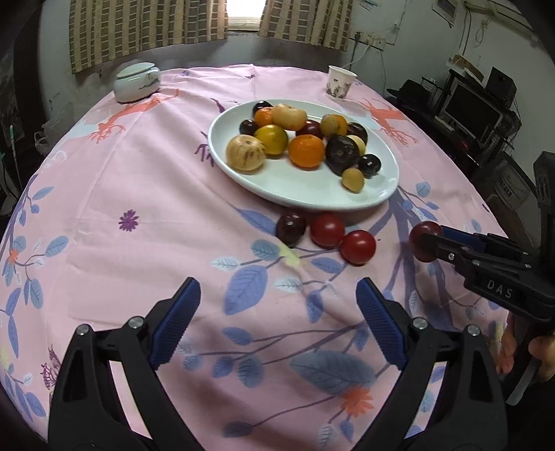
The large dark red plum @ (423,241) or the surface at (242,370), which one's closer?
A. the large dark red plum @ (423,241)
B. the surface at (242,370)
B.

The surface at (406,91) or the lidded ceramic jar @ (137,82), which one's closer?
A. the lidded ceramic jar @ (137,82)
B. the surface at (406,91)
A.

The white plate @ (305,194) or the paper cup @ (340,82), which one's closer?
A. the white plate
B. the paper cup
A.

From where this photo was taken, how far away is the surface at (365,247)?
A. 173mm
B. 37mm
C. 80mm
A.

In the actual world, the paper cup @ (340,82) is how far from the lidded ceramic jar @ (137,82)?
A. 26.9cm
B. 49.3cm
B.

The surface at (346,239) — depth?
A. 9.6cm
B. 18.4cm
B.

